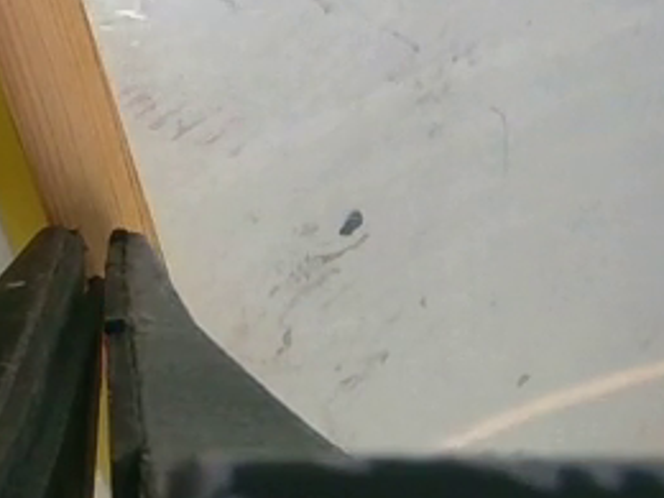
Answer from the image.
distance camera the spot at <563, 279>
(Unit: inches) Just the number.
11.0

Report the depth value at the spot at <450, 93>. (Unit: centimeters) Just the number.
22.4

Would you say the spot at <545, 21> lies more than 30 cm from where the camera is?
no

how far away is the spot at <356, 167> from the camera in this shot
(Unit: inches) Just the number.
8.4

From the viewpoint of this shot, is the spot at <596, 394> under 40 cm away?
yes

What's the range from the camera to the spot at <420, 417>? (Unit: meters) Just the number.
0.259

